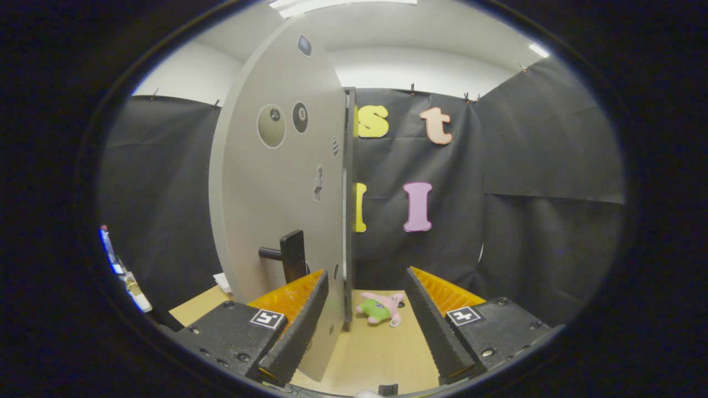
Seen from the camera, the surface at <483, 146> lies at a depth of 821 mm.
The camera is separated from the surface at <235, 177> by 104 mm.
Measured from the camera, the farther of the surface at <498, 197> and the surface at <223, 264> is the surface at <498, 197>.
A string stretched from the surface at <483, 146> to the surface at <374, 257> would measure 988 mm.
The surface at <428, 157> has a depth from the camera of 902 mm.
The distance from the camera to the surface at <234, 125> is 92 mm.
Looking through the camera, the surface at <374, 257> is about 988 mm away.
The straight-line distance between the surface at <223, 264> and the surface at <234, 125> is 115 mm.
